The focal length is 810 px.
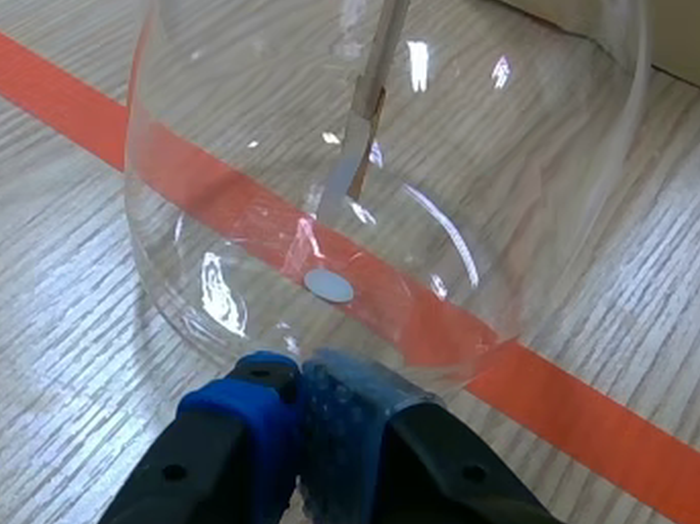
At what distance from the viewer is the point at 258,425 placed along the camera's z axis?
12.9cm

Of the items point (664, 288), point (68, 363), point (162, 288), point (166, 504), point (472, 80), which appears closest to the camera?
point (166, 504)

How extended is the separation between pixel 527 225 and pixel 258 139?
90 millimetres

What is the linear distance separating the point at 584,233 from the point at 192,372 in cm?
11.2

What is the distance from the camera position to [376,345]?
21.4 cm

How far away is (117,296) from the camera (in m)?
0.181

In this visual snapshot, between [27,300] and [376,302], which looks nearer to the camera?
[27,300]

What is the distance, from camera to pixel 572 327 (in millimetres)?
201

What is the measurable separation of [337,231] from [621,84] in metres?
0.104

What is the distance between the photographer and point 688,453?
0.182m

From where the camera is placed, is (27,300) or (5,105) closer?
(27,300)

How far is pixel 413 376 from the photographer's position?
19.9cm

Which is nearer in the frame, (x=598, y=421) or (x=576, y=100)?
(x=598, y=421)

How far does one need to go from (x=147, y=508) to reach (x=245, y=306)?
4.62 inches

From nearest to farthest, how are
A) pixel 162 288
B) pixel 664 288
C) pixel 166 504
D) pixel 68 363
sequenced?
pixel 166 504 < pixel 68 363 < pixel 162 288 < pixel 664 288

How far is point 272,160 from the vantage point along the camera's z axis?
0.834 feet

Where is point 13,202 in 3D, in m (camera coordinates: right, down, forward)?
(-0.084, -0.015, 0.193)

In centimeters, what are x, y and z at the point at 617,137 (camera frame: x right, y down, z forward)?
(7.7, -3.6, 25.3)

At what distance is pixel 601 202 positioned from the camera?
0.762ft

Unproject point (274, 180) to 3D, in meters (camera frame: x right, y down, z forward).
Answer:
(-0.024, -0.025, 0.249)

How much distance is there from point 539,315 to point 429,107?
0.076 metres

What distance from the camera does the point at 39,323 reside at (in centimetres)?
17.2

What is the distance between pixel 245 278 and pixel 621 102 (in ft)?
0.425
